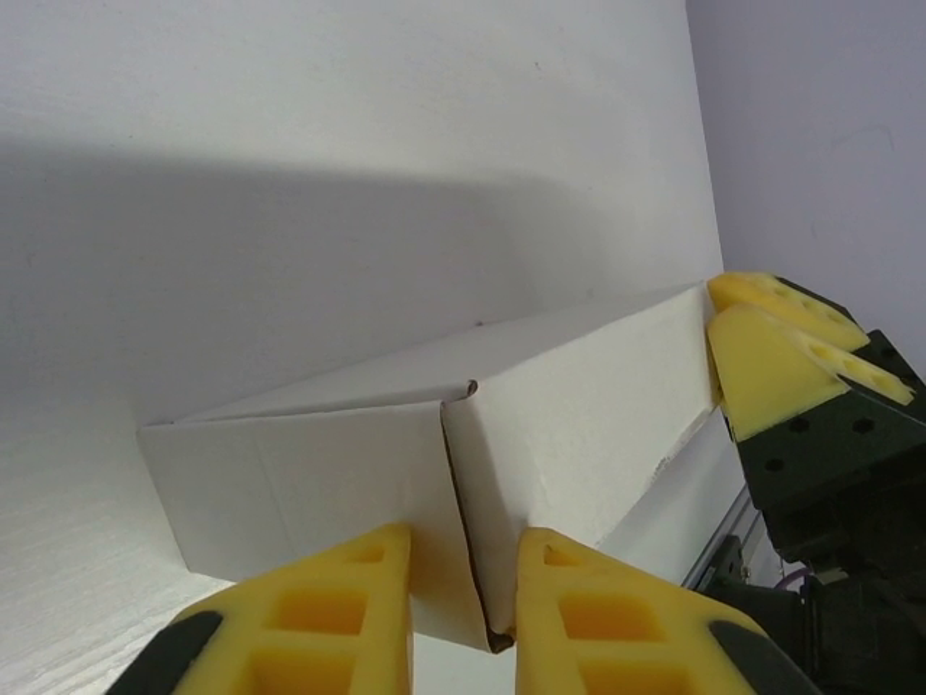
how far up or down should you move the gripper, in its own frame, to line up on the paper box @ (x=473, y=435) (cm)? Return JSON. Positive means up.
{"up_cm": 2.6}
